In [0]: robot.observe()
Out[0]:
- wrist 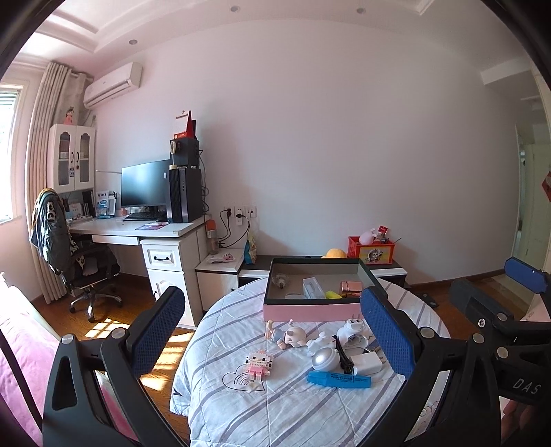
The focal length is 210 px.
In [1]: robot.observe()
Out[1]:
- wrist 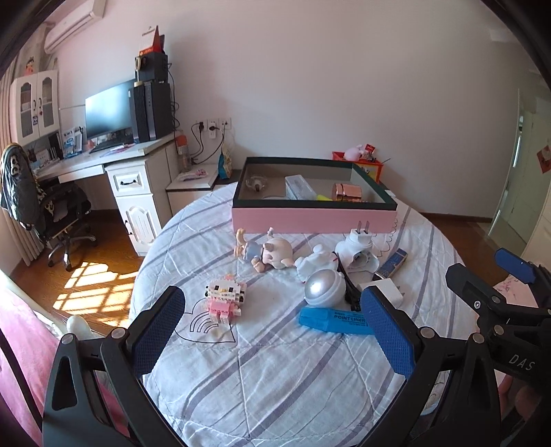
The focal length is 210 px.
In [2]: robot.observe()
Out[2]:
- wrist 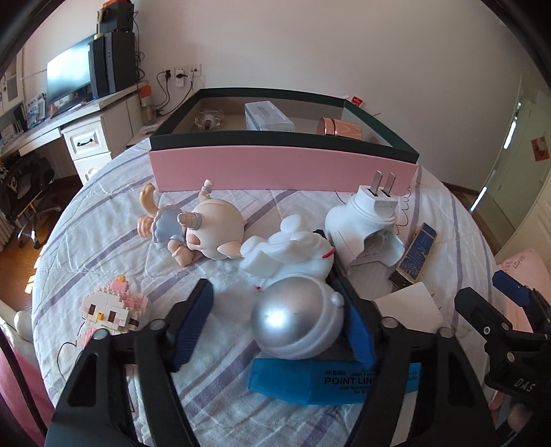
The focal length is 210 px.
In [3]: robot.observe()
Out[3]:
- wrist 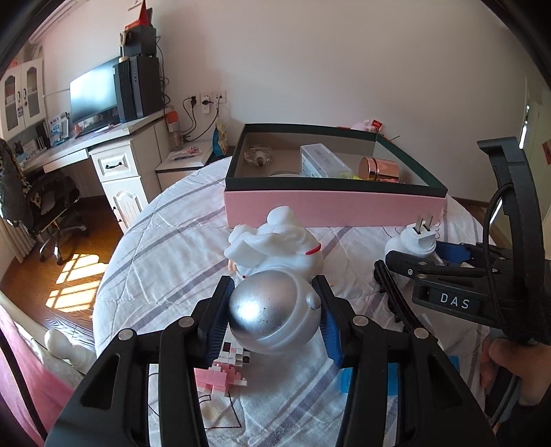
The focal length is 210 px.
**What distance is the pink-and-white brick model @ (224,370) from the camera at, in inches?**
4.0in

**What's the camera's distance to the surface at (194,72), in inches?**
39.6in

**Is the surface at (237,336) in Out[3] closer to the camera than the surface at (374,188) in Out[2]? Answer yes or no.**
yes

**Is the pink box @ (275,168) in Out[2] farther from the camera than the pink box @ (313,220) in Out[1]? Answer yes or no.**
no

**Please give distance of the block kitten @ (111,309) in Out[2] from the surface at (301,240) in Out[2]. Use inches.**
4.3in

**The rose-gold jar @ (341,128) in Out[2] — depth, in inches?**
9.3in

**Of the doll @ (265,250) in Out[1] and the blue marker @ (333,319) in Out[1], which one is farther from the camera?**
the doll

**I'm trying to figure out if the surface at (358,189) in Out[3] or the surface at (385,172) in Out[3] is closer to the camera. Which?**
the surface at (358,189) in Out[3]

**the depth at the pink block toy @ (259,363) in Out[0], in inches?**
11.4in

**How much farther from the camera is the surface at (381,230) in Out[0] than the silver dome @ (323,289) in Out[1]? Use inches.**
53.9in

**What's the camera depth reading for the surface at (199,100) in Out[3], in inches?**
44.5in

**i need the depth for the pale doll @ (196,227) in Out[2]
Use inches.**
4.8in

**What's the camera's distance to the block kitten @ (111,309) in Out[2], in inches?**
3.2in

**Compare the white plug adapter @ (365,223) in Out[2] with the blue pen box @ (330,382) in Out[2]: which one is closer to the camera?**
the blue pen box

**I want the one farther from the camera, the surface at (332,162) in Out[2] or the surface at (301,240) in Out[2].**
the surface at (332,162) in Out[2]

